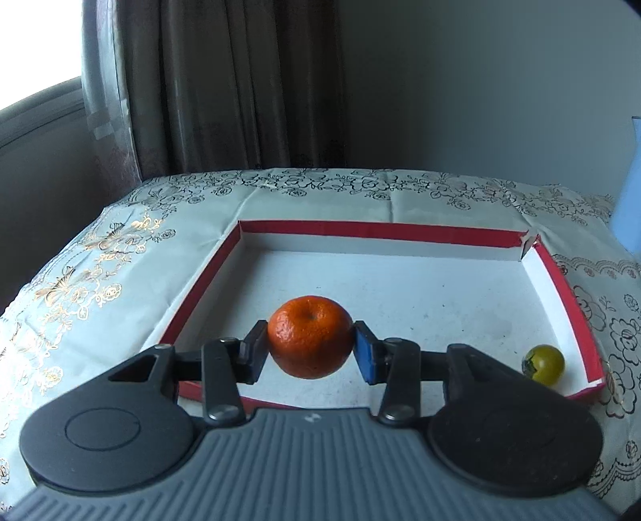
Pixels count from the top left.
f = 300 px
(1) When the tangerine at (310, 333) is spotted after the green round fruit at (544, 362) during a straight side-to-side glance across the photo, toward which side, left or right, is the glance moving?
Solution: left
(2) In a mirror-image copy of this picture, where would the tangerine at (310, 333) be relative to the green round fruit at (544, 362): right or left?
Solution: right
